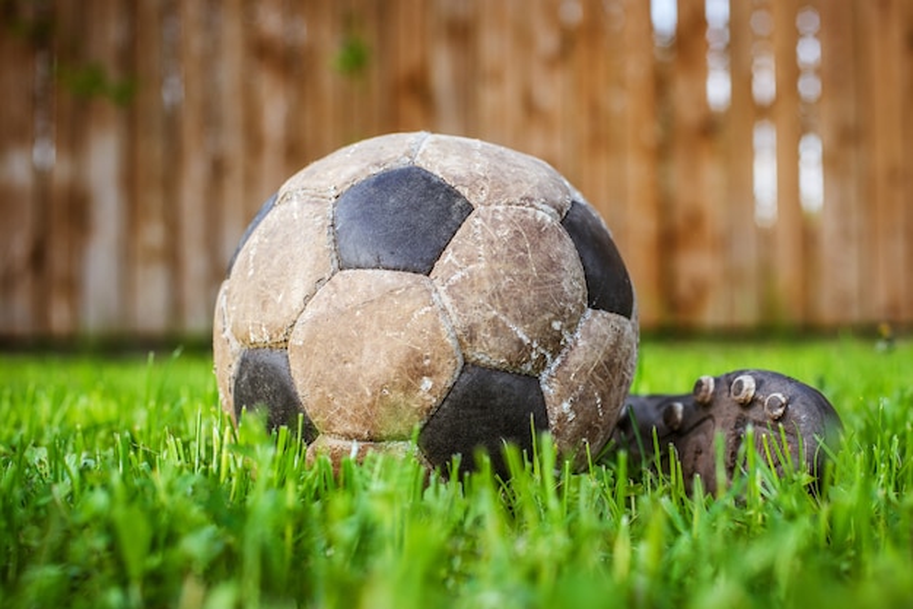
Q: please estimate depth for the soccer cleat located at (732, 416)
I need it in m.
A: 0.682 meters
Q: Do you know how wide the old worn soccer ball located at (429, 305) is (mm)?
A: 221 millimeters
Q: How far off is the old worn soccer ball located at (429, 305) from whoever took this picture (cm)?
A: 63.3 centimeters
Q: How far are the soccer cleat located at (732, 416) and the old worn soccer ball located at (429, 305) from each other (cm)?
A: 18.5 centimeters
